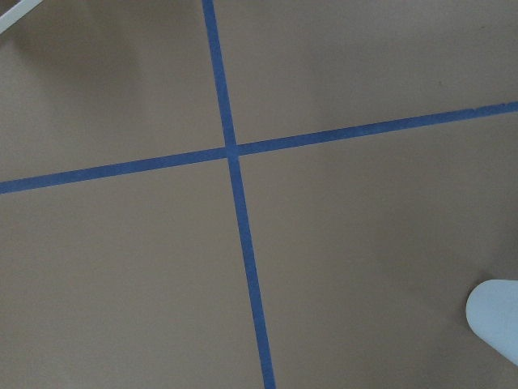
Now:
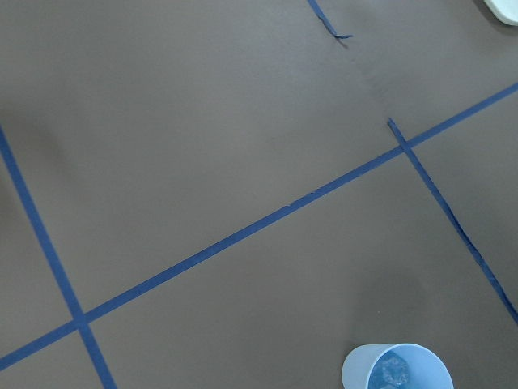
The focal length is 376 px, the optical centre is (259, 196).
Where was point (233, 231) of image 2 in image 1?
[407, 115]
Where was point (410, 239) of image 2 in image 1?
out of view
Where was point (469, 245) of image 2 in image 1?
out of view
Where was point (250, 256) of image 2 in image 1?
[416, 148]
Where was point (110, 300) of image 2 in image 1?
[265, 141]
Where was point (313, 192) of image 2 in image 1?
[505, 104]
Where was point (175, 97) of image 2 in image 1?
out of view
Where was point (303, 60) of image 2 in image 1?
out of view
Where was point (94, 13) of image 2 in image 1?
out of view
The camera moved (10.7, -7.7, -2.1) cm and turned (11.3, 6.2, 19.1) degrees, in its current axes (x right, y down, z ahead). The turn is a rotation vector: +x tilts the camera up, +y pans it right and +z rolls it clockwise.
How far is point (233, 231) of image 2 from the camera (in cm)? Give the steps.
In image 1: (407, 115)
Lens distortion: small
With the camera's turn undone = (407, 115) rotated by (-11.3, -6.2, -19.1) degrees = (338, 156)
Parallax in x = 338 − 233 = 105 px
Pixels from centre = 338 − 259 = 79 px
Depth = (focal length × move right − pixels from centre × move ahead) ÷ parallax = (376 × 10.7 − 79 × (-2.1)) ÷ 105 = (4023.2 − (-165.9)) ÷ 105 = 4189.1 ÷ 105 = 39.9 cm
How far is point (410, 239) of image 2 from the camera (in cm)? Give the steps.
In image 1: out of view, so can't triangulate
Depth by eye ≈ 42.5 cm
